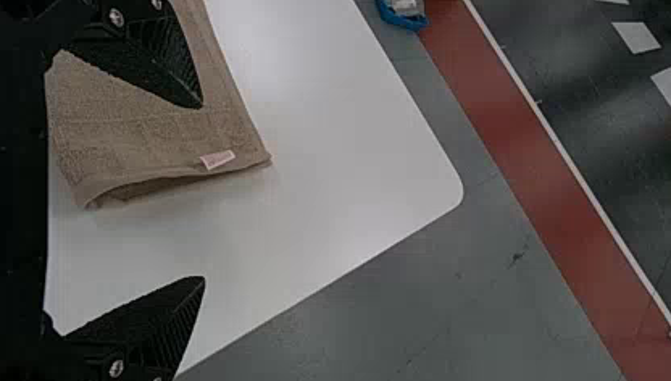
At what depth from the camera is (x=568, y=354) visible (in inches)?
66.29

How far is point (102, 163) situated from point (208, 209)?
0.087 meters

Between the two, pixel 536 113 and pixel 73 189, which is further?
pixel 536 113

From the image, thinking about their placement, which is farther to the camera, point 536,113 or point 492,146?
point 536,113

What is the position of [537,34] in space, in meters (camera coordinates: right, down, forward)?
(1.925, -1.481, 3.274)

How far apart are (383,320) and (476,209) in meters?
0.841

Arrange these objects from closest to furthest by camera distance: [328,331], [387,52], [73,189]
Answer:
[73,189]
[328,331]
[387,52]

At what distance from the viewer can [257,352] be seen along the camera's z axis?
102.8cm

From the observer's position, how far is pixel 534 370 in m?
1.535

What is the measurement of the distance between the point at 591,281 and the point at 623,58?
3.993 meters

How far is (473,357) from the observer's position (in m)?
1.395

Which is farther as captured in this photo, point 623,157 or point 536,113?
point 623,157

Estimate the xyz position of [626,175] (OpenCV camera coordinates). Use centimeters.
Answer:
(251.6, -13.2, 296.1)

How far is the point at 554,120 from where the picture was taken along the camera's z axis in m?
2.678

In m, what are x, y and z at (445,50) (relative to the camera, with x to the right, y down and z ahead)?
(0.726, -0.917, 2.282)

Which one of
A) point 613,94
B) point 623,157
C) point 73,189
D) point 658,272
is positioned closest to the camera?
point 73,189

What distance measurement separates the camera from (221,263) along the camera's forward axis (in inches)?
11.72

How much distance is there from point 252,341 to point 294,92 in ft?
2.833

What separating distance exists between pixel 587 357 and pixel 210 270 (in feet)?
7.076

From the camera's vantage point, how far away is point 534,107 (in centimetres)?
260.4

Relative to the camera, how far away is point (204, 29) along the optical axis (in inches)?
15.03

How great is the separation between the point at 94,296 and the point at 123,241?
0.139 ft

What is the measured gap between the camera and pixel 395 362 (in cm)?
122.5
